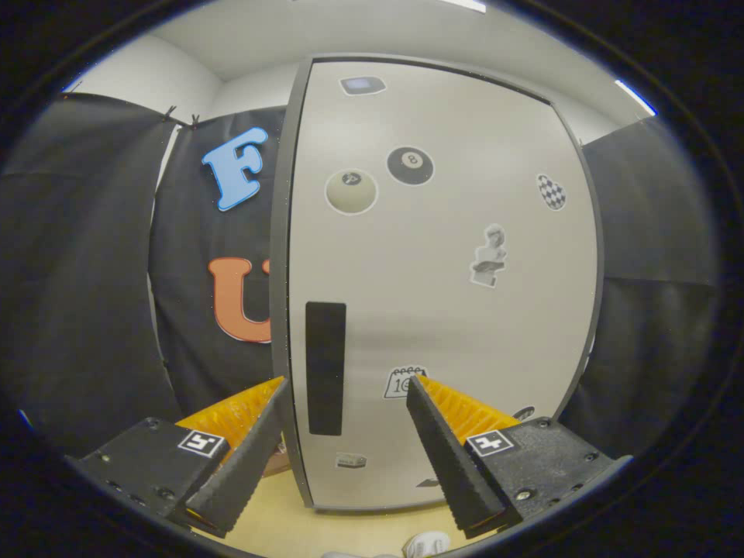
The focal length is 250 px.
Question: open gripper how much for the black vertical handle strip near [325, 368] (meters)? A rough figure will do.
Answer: I'd say 0.03m.

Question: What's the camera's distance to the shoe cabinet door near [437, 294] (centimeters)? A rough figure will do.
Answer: 21cm.

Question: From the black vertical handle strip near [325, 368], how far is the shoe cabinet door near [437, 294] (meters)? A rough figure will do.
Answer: It comes to 0.12m.

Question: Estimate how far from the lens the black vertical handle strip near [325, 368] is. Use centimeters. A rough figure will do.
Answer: Around 21cm.

